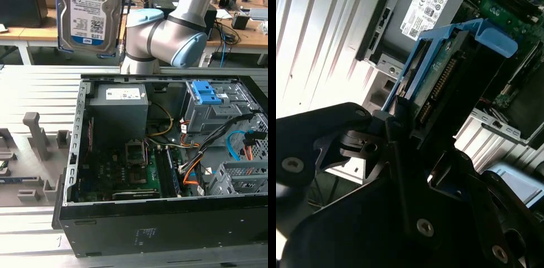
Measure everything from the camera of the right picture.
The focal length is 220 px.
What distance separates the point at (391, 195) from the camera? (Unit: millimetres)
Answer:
78 millimetres
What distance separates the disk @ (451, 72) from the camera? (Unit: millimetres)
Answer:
113 millimetres
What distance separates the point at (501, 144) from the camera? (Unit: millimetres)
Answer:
620 millimetres
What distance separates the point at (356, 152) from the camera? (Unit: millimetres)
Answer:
108 millimetres
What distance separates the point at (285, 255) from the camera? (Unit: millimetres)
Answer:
52 millimetres
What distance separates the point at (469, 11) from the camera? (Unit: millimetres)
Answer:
428 millimetres
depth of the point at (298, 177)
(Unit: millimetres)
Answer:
66 millimetres
